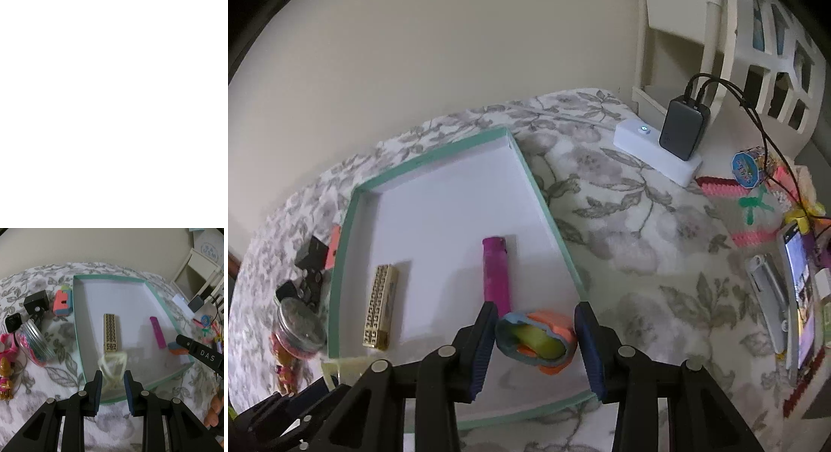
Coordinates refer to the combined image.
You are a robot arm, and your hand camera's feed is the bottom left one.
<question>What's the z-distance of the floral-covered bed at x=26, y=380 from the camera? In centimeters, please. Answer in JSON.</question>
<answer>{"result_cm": 12.4}</answer>
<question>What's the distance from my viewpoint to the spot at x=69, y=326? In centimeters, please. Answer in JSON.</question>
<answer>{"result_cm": 19.2}</answer>
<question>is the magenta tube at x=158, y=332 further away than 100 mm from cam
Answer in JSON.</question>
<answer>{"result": true}</answer>
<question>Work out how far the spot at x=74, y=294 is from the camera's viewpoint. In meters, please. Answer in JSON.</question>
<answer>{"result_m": 0.234}</answer>
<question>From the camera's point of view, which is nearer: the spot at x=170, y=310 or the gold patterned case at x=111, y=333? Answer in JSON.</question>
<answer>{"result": "gold patterned case at x=111, y=333"}</answer>
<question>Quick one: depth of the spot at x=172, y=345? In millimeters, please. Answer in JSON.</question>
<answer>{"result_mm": 193}</answer>
